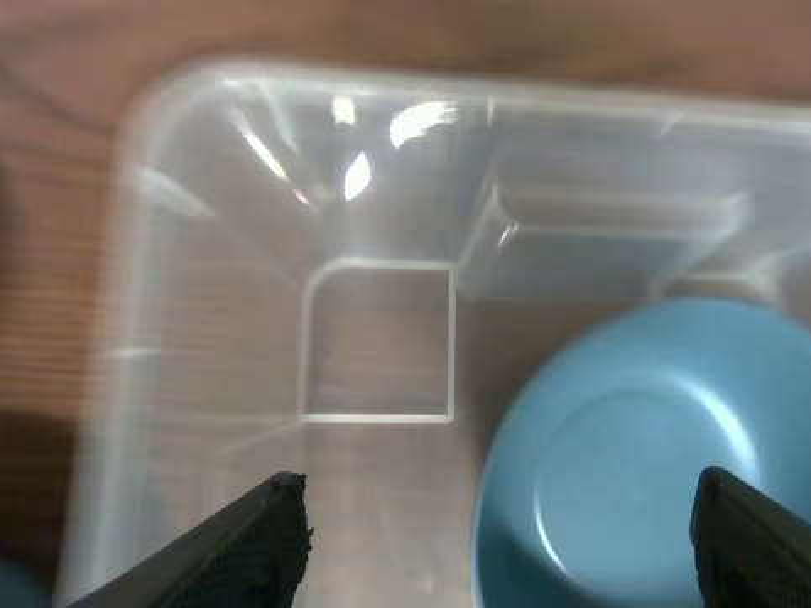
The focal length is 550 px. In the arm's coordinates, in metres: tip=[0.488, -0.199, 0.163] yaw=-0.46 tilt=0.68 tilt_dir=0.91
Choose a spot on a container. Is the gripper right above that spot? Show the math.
Container: at (386, 228)
Going straight down, the gripper lands at: (429, 451)
Error right in the picture ≈ -0.023 m
Error up in the picture ≈ 0.092 m
Picture right, in the arm's axes = (cos(yaw), sin(yaw)) = (cos(-0.46), sin(-0.46)) = (0.896, -0.444)
Picture up, in the arm's axes = (-sin(yaw), cos(yaw)) = (0.444, 0.896)
Move = error right · picture right + error up · picture up = -0.023 · (0.896, -0.444) + 0.092 · (0.444, 0.896) = (0.020, 0.093) m
Target = tip + move = (0.488, -0.199) + (0.020, 0.093) = (0.508, -0.106) m
Length of the move = √(0.020² + 0.093²) = 0.095 m
Lined up (within 0.02 m)? 0.095 ≥ 0.02, so no
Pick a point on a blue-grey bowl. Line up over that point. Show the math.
Blue-grey bowl: at (700, 385)
Going straight down, the gripper lands at: (429, 451)
Error right in the picture ≈ 0.120 m
Error up in the picture ≈ 0.030 m
Picture right, in the arm's axes = (cos(yaw), sin(yaw)) = (cos(-0.46), sin(-0.46)) = (0.896, -0.444)
Picture up, in the arm's axes = (-sin(yaw), cos(yaw)) = (0.444, 0.896)
Move = error right · picture right + error up · picture up = 0.120 · (0.896, -0.444) + 0.030 · (0.444, 0.896) = (0.121, -0.026) m
Target = tip + move = (0.488, -0.199) + (0.121, -0.026) = (0.609, -0.225) m
Length of the move = √(0.121² + (-0.026)²) = 0.124 m
Lined up to begin with (within 0.02 m)? 0.124 ≥ 0.02, so no
